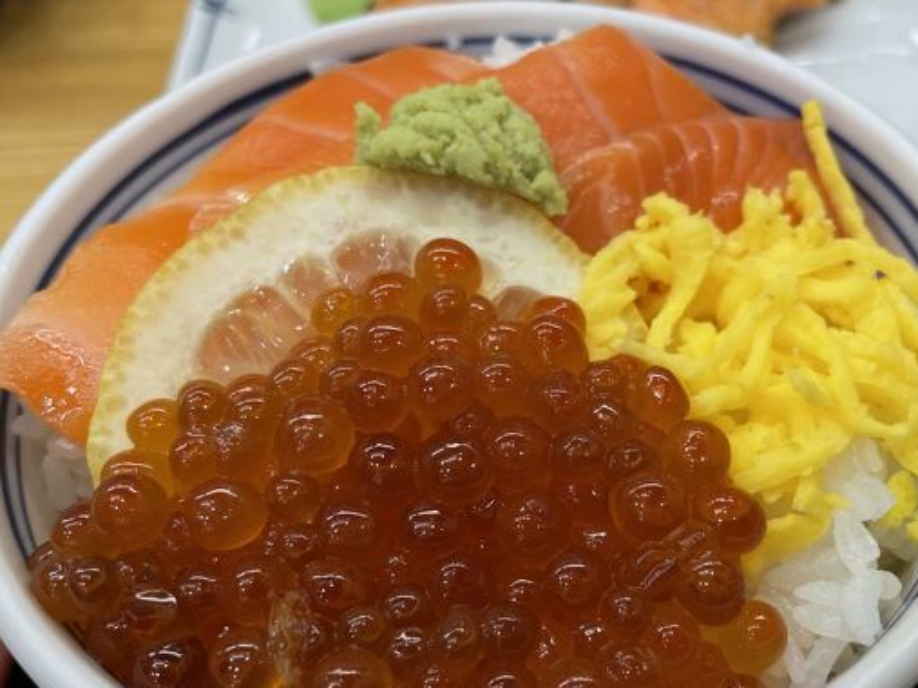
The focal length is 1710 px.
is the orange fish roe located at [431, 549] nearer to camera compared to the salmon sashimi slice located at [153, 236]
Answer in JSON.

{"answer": true}

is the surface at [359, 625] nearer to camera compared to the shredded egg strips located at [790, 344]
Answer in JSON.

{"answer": true}

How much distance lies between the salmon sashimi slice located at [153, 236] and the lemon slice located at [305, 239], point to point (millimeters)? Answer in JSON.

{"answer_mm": 21}

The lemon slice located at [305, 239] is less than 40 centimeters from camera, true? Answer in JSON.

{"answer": true}

